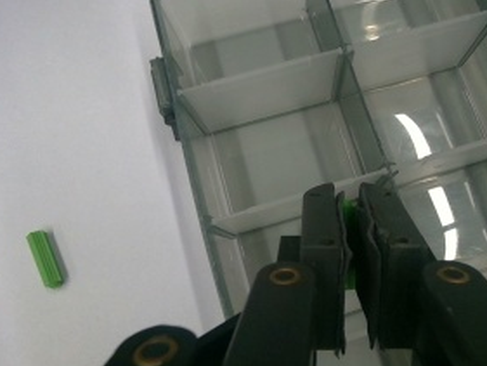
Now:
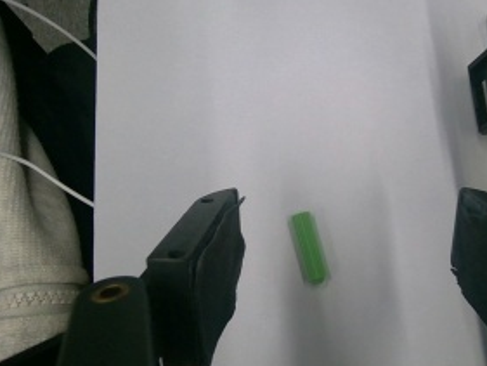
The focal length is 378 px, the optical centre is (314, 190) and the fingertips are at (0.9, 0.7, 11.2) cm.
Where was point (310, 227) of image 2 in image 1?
[44, 242]
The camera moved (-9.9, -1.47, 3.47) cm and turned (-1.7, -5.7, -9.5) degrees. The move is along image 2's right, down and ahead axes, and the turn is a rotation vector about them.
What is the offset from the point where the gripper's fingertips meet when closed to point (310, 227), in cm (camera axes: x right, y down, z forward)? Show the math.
Match in image 1: (44, 242)
Lens distortion: small
Corrected for the turn = (44, 242) rotated by (1.7, 5.7, 9.5) degrees = (94, 188)
Shift in x = 94 - 310 = -216 px
Pixels from centre = 94 - 314 = -220 px
Depth = (focal length × move right - pixels from centre × move ahead) / shift = (378 × (-9.9) - (-220) × 3.47) / (-216) = (-3742.2 - (-763.4)) / (-216) = -2978.8 / (-216) = 13.8 cm
Right of the camera = (x - centre x) × depth / focal length = (310 - 314) × 13.8 / 378 = -0.1 cm
Down from the camera = (y - centre y) × depth / focal length = (227 - 190) × 13.8 / 378 = 1.4 cm
Offset = (right, down, depth) - fingertips = (-0.1, 1.4, 13.8) - (0.9, 0.7, 11.2) = (-1.0, 0.7, 2.6) cm
Would the fingertips close on that exact spot? no
